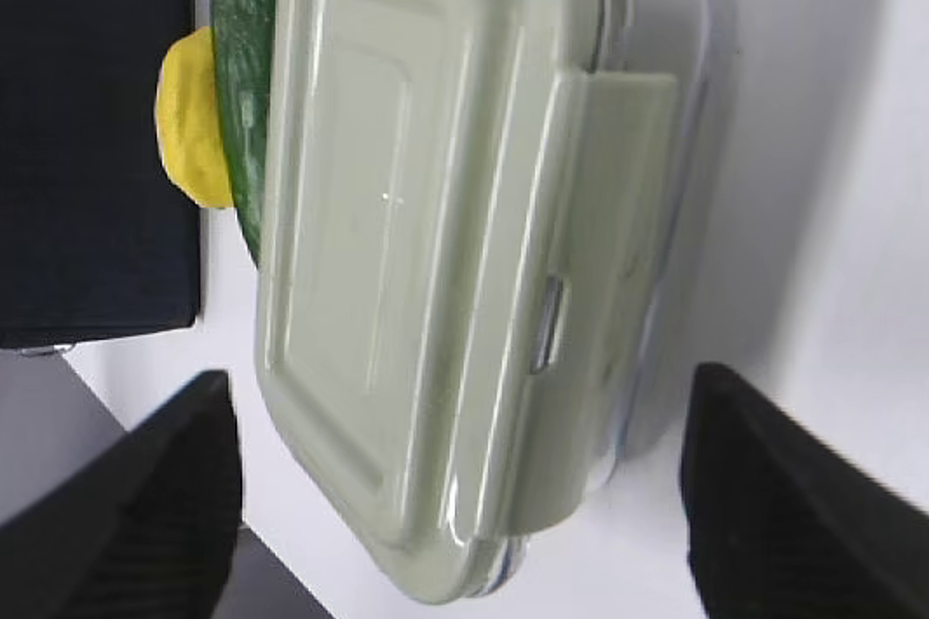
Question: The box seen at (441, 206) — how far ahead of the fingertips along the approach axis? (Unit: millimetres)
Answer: 37 mm along the approach axis.

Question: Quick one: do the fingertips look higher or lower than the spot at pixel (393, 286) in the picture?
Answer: In the picture, the fingertips appear lower than the spot at pixel (393, 286).

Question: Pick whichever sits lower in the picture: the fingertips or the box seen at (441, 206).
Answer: The fingertips are lower in the picture.

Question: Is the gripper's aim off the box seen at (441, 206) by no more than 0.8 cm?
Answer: no

